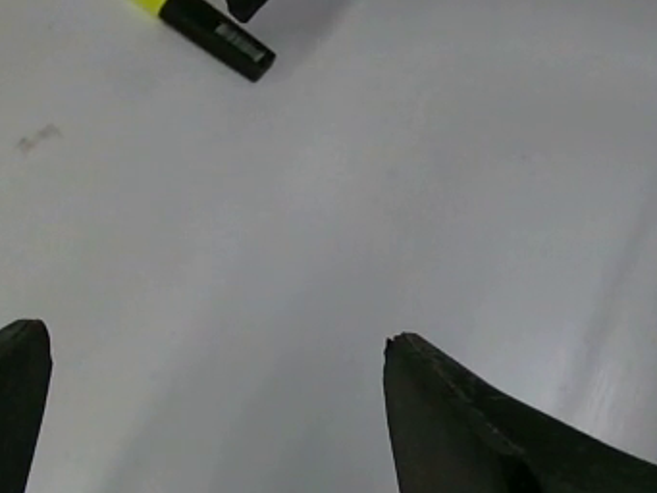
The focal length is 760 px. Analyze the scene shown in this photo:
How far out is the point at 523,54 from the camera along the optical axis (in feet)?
1.689

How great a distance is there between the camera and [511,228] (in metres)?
0.459

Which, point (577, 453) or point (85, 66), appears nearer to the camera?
point (577, 453)

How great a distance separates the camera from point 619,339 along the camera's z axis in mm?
445

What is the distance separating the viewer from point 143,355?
0.382 metres

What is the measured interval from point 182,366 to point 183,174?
0.113m

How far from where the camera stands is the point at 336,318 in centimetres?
41.3

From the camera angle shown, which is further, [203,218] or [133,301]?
[203,218]

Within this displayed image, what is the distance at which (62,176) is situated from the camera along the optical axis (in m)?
0.412

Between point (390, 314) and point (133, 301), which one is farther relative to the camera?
point (390, 314)

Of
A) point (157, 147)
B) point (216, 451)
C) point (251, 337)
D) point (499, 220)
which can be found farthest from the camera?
point (499, 220)

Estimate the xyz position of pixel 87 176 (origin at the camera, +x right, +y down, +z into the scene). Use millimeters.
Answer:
(-136, -40, 415)

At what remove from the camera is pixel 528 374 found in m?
0.424

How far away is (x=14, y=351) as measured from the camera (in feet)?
0.410

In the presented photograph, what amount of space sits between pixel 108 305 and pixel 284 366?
0.098m

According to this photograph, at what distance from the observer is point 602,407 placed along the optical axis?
426 mm

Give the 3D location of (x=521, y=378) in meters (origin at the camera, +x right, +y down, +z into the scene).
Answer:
(0.103, 0.072, 0.422)

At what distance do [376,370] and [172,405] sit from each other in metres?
0.109

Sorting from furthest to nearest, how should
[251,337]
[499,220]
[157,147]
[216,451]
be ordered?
[499,220], [157,147], [251,337], [216,451]

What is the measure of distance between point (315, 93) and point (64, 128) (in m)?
0.152

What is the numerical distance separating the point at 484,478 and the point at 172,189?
356 millimetres

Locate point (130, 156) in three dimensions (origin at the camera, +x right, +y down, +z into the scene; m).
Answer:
(-0.114, -0.051, 0.425)

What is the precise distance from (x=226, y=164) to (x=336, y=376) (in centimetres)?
13.7
